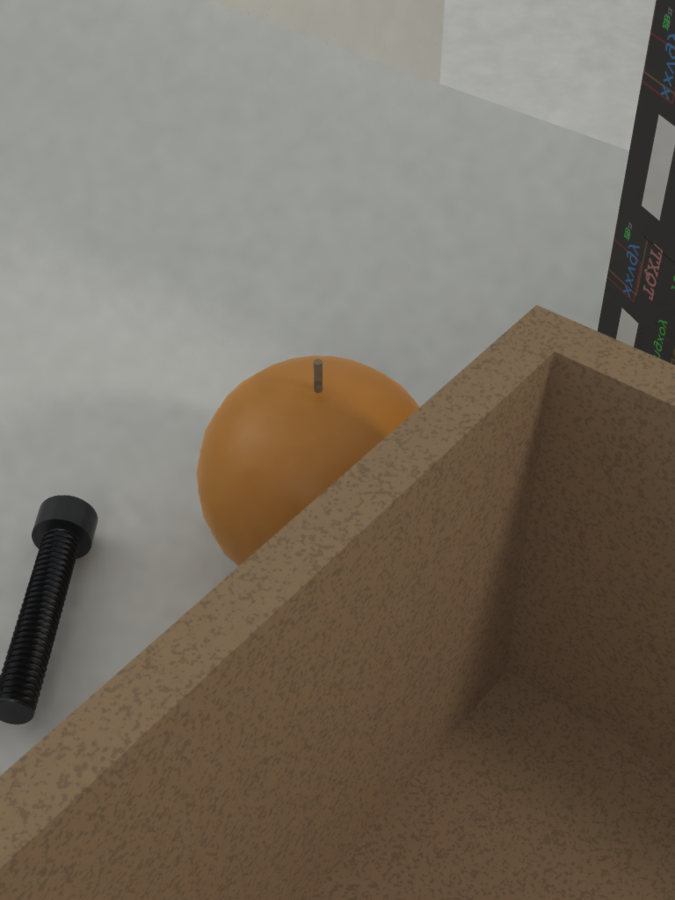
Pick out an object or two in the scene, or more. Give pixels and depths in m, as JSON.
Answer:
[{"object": "bolt", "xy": [44, 601], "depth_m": 0.365}]

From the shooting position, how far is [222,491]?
0.35 meters

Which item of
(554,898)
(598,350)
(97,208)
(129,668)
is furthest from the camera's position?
(97,208)

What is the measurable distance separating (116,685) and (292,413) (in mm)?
144

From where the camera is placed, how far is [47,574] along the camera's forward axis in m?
0.37

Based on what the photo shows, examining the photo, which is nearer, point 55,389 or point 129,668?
point 129,668

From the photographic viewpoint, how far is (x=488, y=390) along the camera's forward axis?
10.67 inches

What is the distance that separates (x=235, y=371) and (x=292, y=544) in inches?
9.15

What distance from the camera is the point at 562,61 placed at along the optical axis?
2.26m

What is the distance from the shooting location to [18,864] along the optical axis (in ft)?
0.64

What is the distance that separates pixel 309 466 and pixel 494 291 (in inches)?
7.38

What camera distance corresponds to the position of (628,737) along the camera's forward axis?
34.1 cm

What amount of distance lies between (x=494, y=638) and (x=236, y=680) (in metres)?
0.13

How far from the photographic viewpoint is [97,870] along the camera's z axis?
0.21 metres

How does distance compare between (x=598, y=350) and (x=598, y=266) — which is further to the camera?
(x=598, y=266)

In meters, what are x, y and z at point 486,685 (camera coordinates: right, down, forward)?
(0.042, 0.066, 0.351)

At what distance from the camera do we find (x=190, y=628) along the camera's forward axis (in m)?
0.22

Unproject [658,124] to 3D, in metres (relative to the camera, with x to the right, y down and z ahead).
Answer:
(0.092, -0.094, 0.361)
